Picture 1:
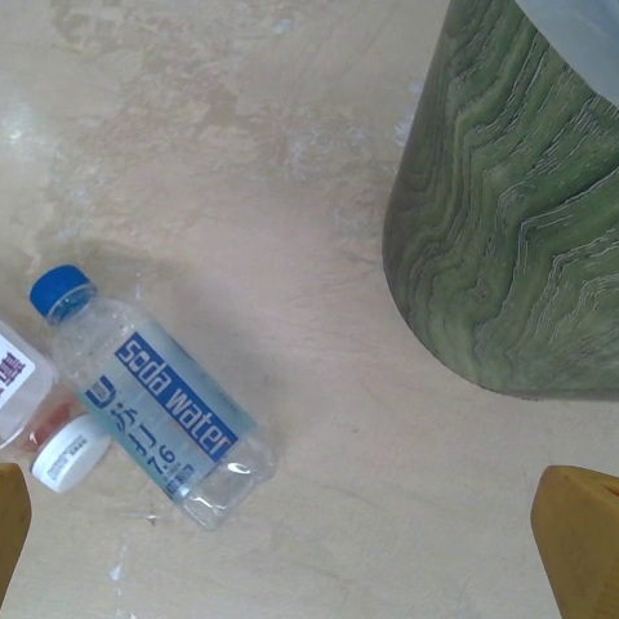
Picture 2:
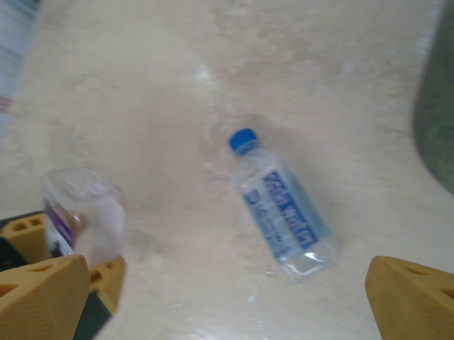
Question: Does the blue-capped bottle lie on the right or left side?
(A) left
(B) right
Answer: B

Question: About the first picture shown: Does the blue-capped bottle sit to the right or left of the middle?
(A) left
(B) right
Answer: A

